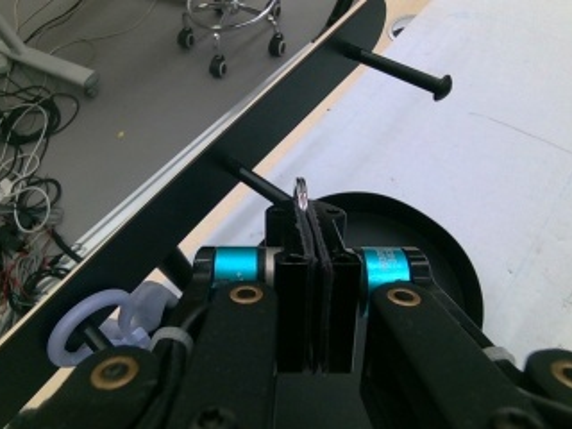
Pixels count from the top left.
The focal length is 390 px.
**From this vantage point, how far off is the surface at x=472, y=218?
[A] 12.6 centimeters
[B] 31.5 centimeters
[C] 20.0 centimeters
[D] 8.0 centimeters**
B

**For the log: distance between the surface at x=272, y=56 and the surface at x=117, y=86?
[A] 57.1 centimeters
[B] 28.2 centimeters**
A

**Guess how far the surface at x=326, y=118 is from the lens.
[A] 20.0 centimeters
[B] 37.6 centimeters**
B

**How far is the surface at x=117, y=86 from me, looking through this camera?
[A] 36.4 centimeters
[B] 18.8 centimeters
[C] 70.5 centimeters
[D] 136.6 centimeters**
D

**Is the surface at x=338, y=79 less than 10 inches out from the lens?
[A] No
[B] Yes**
B

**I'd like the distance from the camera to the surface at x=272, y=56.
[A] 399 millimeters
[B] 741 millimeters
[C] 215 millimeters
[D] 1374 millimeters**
D

